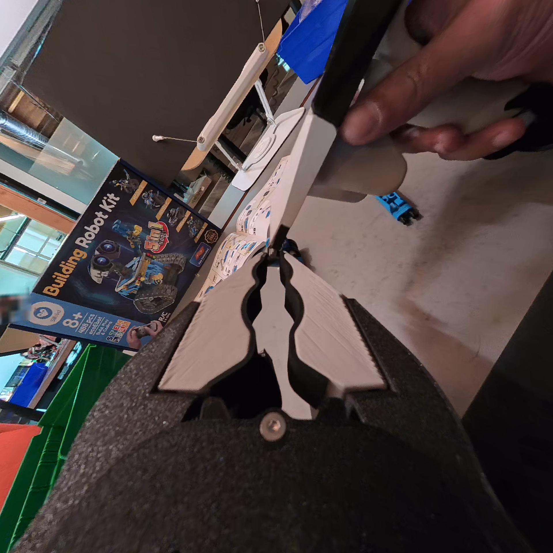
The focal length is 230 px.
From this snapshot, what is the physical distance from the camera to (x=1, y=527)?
1.090ft

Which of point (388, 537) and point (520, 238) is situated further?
point (520, 238)

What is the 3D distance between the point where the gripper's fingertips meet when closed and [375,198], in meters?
0.155

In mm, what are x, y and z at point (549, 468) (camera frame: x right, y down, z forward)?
(104, 73, 88)

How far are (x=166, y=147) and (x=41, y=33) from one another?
394.5 cm

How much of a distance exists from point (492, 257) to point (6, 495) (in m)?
0.723

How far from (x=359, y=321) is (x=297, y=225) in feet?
0.844

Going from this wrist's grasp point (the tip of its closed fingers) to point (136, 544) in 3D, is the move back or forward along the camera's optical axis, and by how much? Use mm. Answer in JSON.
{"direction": "back", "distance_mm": 116}

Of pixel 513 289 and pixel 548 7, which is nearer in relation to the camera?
pixel 548 7

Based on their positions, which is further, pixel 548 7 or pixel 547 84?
pixel 547 84

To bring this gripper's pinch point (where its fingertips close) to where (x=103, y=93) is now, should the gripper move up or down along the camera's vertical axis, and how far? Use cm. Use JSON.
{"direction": "up", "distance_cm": 31.4}

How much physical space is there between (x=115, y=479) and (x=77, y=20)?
65.5 cm

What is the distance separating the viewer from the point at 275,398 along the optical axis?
20.8 cm

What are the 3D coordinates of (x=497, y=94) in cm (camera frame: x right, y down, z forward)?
(11.4, -9.4, 11.9)

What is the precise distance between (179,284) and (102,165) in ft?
13.465

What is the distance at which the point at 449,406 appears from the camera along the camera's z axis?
6.0 cm

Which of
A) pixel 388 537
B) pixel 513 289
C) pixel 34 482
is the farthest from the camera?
pixel 34 482

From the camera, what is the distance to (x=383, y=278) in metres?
0.195

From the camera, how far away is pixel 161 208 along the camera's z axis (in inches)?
17.41

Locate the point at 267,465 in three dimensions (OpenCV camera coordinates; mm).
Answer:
(-2, 37, 46)

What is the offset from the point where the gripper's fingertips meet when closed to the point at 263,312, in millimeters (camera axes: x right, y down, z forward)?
(-16, 60, 137)

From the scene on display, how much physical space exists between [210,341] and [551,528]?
0.451 ft

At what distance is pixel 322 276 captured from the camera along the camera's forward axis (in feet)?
0.811

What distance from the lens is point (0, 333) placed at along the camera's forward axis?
4.988ft

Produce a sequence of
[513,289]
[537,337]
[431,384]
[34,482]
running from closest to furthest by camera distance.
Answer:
[431,384]
[537,337]
[513,289]
[34,482]

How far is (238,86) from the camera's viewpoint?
418mm

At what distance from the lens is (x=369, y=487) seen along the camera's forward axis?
0.043 metres
